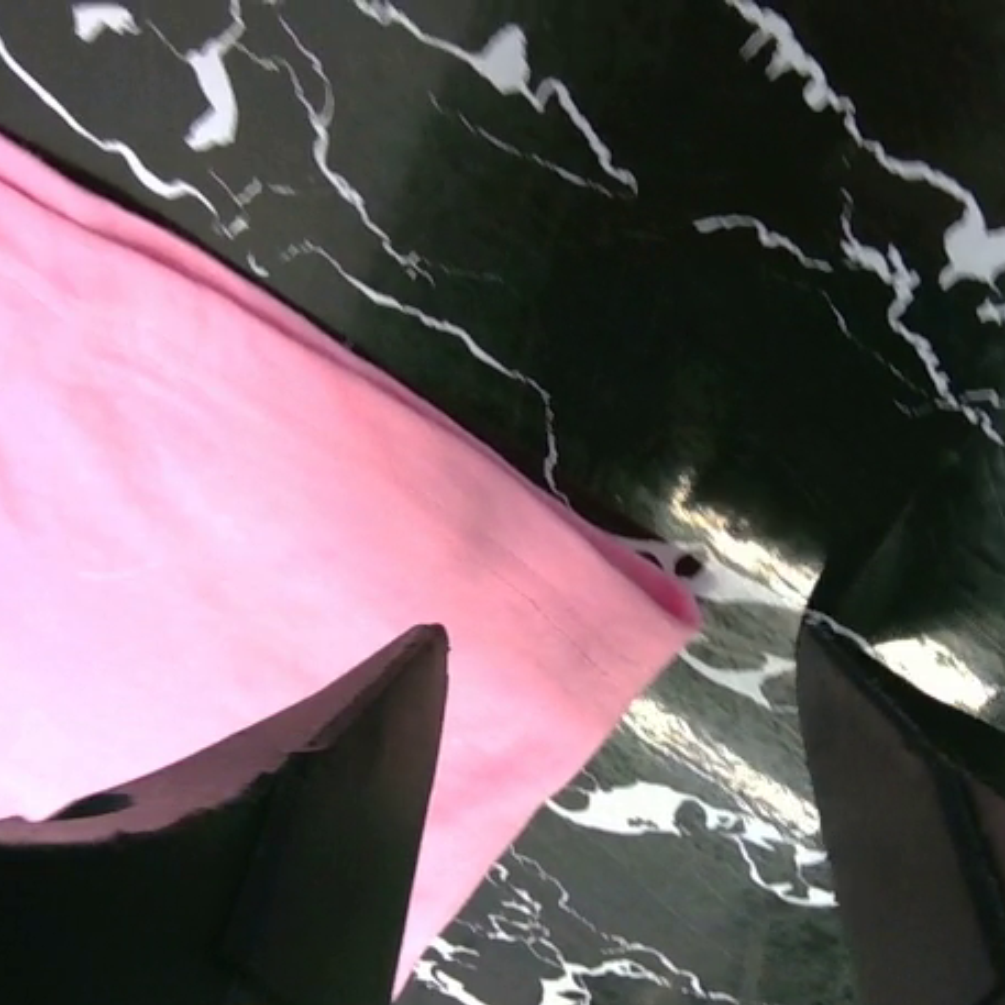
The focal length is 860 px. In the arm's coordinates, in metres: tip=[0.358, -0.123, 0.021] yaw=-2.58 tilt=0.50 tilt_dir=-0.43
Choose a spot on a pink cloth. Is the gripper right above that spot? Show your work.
Pink cloth: pixel (188, 511)
Where the gripper would land: (629, 630)
Gap right in the picture ≈ -0.095 m
Gap up in the picture ≈ 0.011 m
Picture right, in the arm's axes = (cos(yaw), sin(yaw)) = (cos(-2.58), sin(-2.58)) = (-0.846, -0.533)
Picture up, in the arm's axes = (-sin(yaw), cos(yaw)) = (0.533, -0.846)
Move = gap right * picture right + gap up * picture up = -0.095 * (-0.846, -0.533) + 0.011 * (0.533, -0.846) = (0.086, 0.041) m
Goal = tip + move = (0.358, -0.123) + (0.086, 0.041) = (0.444, -0.082) m
Distance to move = sqrt(0.086^2 + 0.041^2) = 0.095 m
Lined up (within 0.02 m)? 0.095 >= 0.02, so no
